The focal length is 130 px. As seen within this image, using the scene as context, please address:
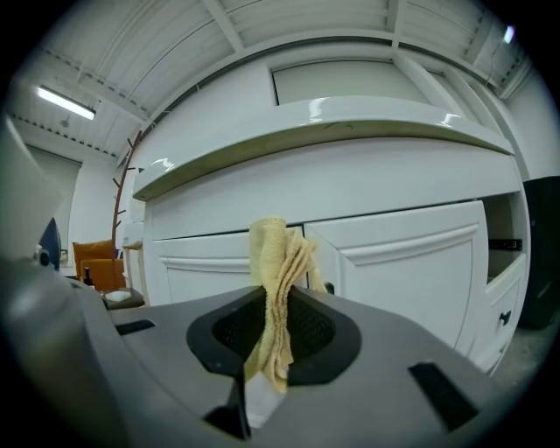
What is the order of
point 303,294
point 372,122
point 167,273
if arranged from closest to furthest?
point 303,294
point 372,122
point 167,273

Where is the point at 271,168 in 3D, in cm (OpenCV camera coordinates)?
(-1.1, -6.5, 15.5)

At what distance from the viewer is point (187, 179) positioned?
7.34 inches

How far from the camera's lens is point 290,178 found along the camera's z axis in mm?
148

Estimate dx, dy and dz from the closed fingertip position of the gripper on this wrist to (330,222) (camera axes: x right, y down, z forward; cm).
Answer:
(5.9, -5.2, 2.6)

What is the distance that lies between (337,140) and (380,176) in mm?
65

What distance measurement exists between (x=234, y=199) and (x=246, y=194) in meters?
0.017

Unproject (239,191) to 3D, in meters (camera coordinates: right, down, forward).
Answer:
(-0.052, -0.039, 0.163)

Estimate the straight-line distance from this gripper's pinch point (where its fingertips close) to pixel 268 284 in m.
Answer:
0.009

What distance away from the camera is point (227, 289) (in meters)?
0.157

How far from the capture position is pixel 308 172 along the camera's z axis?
5.63 inches

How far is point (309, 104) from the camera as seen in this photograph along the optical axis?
0.124m

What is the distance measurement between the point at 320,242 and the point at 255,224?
0.069 meters

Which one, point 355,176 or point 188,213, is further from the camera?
point 188,213

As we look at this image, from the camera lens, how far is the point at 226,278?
159 millimetres

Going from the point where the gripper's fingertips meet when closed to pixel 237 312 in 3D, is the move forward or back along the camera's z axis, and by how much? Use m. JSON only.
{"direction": "back", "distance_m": 0.043}

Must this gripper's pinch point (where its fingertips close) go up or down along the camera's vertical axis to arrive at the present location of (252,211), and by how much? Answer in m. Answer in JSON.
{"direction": "up", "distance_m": 0.065}

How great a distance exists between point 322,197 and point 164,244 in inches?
10.62

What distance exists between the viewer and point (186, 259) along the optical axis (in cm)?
17.5

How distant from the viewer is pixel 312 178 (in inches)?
5.55

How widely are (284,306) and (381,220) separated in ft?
0.413

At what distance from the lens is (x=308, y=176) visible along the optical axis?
0.143 meters

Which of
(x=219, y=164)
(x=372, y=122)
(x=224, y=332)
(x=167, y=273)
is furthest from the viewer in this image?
(x=167, y=273)

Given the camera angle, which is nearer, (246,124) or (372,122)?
(372,122)

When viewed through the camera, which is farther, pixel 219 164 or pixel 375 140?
pixel 219 164

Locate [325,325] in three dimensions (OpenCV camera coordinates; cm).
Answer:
(2.4, 5.4, 5.6)

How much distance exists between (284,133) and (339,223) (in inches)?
4.47
